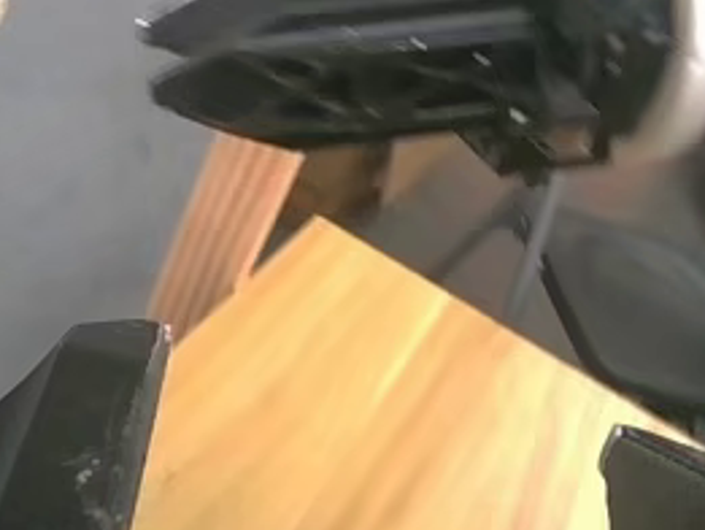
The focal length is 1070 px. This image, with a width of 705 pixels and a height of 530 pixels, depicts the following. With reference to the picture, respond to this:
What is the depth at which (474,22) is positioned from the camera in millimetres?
210

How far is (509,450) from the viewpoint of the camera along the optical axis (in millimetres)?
578

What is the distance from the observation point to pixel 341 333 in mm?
622

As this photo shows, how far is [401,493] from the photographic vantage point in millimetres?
531

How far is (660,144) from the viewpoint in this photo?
22.8cm

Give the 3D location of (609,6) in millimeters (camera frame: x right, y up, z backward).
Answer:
(49, 49, -210)

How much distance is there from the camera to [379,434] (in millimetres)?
563

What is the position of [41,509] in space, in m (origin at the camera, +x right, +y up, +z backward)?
(-0.020, -0.016, -0.067)

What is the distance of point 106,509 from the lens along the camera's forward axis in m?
0.07

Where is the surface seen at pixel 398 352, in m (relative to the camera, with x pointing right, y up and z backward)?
(0.027, -0.052, -0.621)

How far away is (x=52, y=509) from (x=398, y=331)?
0.57 meters

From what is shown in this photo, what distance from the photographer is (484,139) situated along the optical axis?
0.762 ft

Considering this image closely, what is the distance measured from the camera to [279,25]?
0.671 ft
